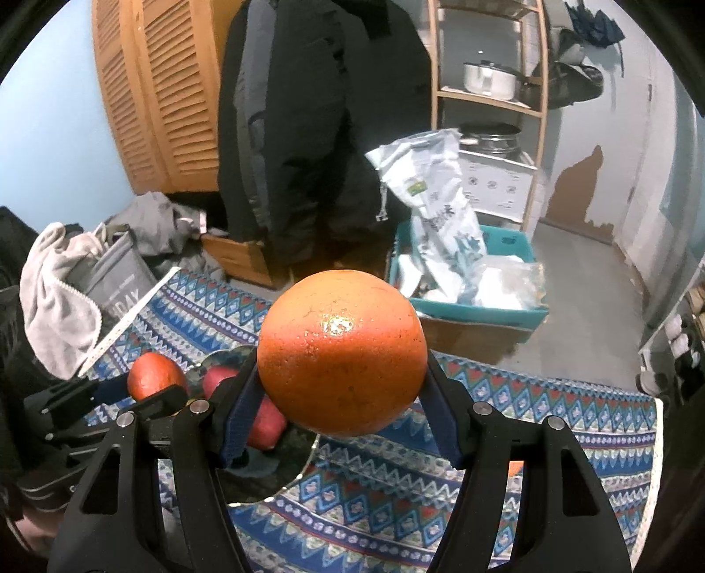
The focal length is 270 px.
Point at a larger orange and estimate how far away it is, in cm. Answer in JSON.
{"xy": [341, 353], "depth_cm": 8.6}
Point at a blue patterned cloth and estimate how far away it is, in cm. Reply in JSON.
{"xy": [373, 502], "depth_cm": 24.6}
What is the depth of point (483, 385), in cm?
33.7
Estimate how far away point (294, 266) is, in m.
0.984
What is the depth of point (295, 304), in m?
0.097
